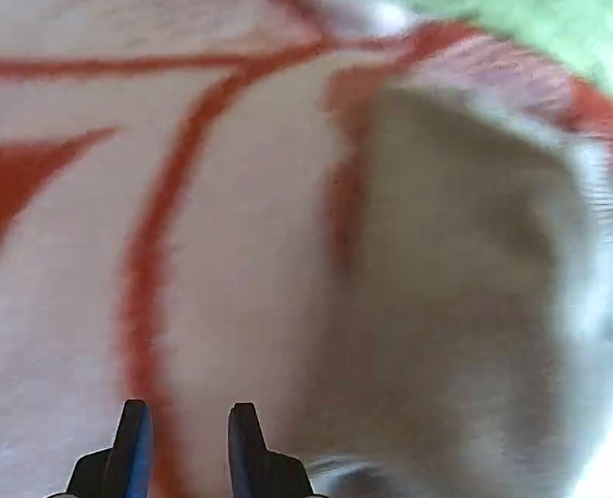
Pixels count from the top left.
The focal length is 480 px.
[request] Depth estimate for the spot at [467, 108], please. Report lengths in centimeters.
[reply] Approximately 24.7 centimeters
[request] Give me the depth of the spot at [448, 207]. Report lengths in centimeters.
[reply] Approximately 21.2 centimeters
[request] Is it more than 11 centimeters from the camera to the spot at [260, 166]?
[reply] Yes
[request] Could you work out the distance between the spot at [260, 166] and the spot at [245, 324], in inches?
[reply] Approximately 2.9 inches
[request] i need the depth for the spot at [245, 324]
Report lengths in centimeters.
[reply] Approximately 18.5 centimeters
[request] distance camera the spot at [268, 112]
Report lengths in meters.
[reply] Approximately 0.231 meters
